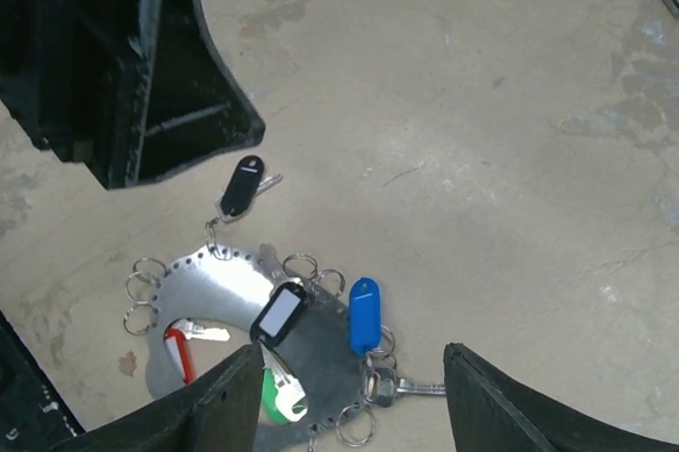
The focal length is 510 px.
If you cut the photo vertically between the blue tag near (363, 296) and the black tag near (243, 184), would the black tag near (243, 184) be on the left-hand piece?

Yes

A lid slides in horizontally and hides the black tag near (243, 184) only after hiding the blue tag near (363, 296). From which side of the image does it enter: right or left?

Right

